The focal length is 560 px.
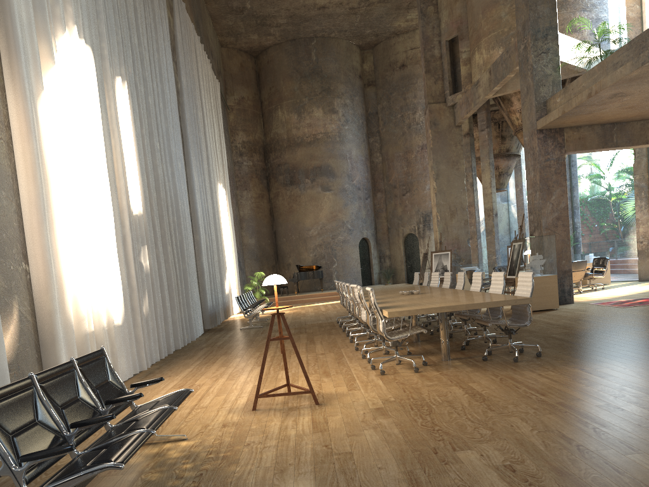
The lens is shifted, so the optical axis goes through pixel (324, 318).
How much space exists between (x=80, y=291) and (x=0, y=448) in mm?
3548

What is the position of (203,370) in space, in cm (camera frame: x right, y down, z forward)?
(-178, 75, 816)

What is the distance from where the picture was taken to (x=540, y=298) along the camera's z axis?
11469mm

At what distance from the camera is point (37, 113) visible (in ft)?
18.1

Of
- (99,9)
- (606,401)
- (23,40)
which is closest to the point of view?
(606,401)

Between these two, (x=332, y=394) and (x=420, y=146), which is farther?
(x=420, y=146)

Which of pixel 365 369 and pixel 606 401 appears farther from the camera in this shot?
pixel 365 369

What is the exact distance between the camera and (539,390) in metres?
5.07

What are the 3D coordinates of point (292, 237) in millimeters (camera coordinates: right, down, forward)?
(-1489, -3785, 25917)

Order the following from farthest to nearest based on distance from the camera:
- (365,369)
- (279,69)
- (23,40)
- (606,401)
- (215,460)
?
(279,69), (365,369), (23,40), (606,401), (215,460)

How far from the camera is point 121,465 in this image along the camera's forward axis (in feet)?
9.13

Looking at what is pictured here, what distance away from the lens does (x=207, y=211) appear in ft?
50.2

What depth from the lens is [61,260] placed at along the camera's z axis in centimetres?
567

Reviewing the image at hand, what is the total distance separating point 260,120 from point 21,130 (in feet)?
73.8

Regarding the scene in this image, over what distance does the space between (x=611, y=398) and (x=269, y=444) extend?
2.83m

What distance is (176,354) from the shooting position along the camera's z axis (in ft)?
33.6

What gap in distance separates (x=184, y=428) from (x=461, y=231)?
15.9 meters

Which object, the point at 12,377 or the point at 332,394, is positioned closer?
the point at 12,377

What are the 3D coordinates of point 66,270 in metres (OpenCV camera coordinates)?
(-2.65, -0.50, 5.74)

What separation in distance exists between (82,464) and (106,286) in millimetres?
4252

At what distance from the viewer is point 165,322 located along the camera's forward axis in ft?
31.5

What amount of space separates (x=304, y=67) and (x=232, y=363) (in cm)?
2016

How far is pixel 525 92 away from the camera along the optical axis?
490 inches
